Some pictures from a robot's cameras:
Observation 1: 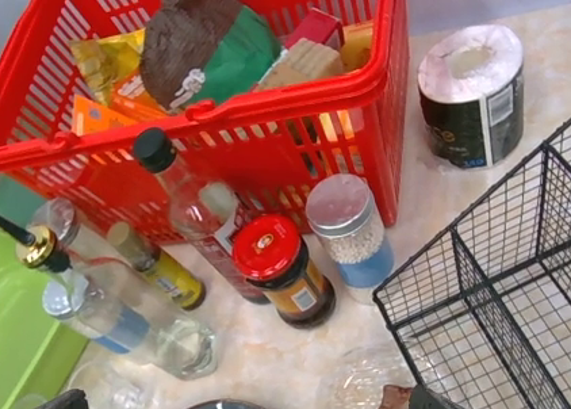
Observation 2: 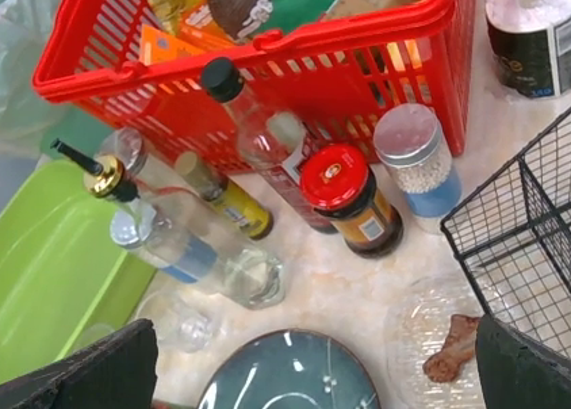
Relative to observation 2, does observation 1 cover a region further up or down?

Up.

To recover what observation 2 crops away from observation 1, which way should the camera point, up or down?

Up.

